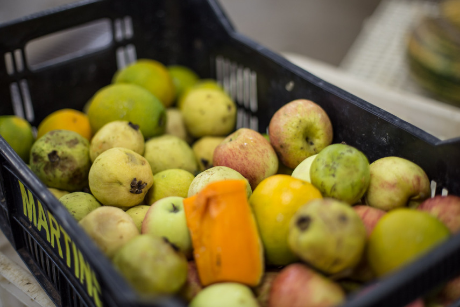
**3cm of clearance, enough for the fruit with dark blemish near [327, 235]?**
no

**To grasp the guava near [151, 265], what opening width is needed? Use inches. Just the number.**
2.6

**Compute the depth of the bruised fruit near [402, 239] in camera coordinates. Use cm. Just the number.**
52.6

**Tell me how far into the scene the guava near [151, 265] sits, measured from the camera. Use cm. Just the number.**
52.4

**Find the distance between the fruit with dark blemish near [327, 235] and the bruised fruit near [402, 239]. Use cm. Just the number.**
7.1

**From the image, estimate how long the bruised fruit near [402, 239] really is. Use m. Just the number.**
0.072

